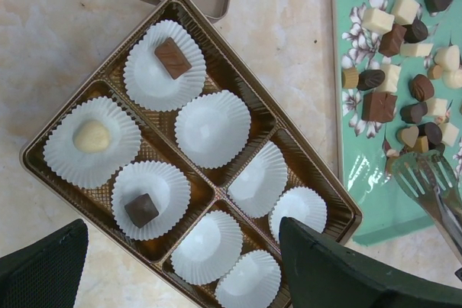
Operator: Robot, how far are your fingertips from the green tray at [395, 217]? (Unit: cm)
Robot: 44.8 centimeters.
